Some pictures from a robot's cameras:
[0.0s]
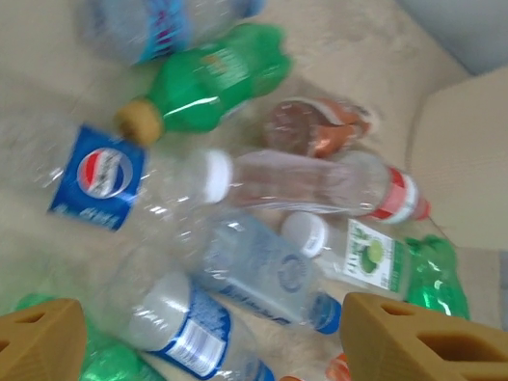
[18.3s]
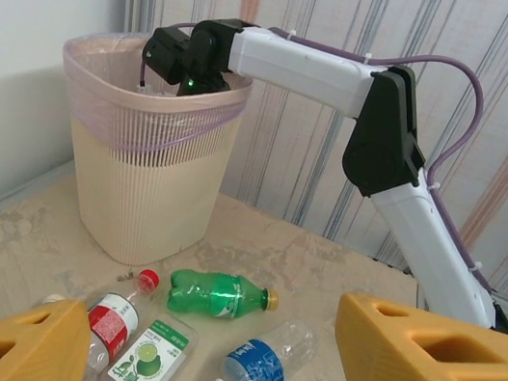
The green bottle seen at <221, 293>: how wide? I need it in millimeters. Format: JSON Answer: {"result_mm": 60}
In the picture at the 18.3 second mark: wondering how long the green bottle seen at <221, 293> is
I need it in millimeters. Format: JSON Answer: {"result_mm": 158}
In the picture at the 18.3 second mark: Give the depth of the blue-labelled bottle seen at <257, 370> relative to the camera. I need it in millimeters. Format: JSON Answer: {"result_mm": 427}
